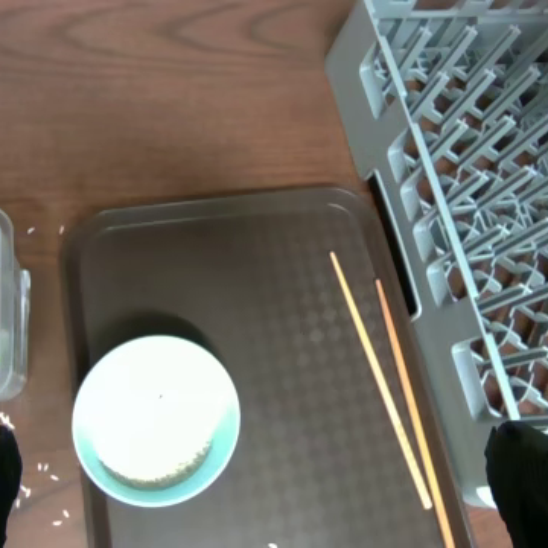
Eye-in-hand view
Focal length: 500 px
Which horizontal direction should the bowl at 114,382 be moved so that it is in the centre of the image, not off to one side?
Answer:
right
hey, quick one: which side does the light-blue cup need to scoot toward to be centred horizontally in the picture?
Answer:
right
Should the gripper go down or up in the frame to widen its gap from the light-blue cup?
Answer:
up
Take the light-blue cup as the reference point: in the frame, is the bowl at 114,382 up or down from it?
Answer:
up
